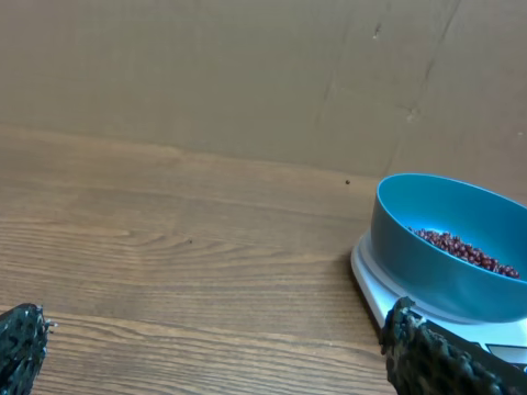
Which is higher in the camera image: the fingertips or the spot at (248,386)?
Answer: The fingertips
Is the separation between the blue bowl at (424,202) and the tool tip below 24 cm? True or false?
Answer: False
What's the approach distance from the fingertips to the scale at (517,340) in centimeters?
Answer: 15.0 cm
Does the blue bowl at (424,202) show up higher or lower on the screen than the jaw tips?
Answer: Higher
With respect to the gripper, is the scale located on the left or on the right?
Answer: Right
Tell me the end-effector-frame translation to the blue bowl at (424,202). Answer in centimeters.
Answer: Right by 22.7 cm, down by 10.5 cm, forward by 28.2 cm
